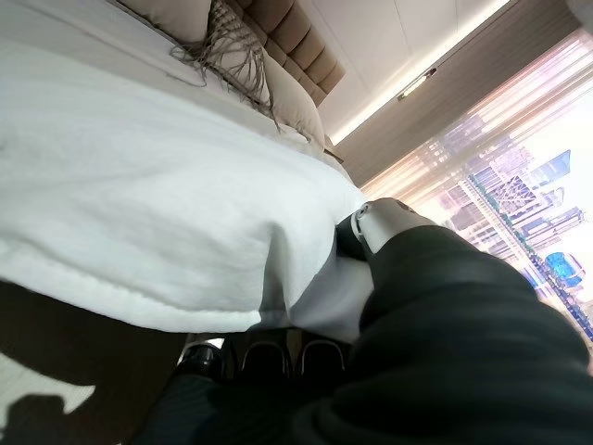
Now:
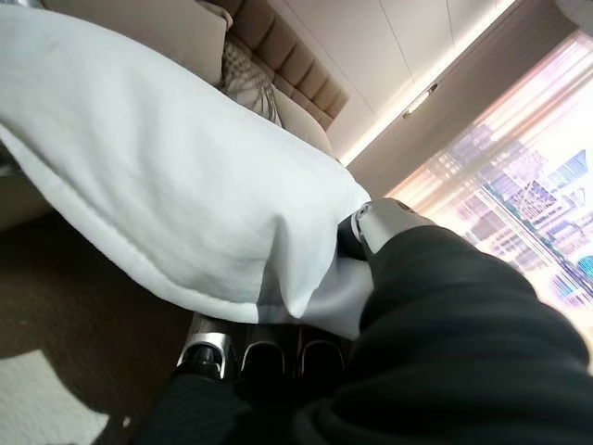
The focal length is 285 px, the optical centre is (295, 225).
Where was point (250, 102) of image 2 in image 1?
[236, 65]
